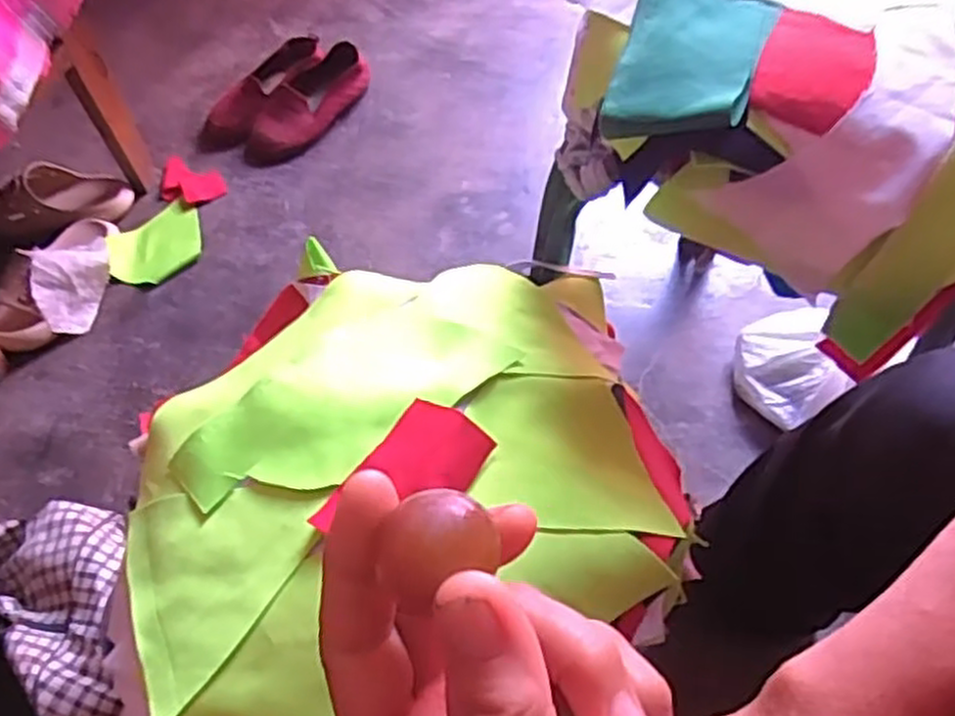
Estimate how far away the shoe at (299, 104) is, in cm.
109.9
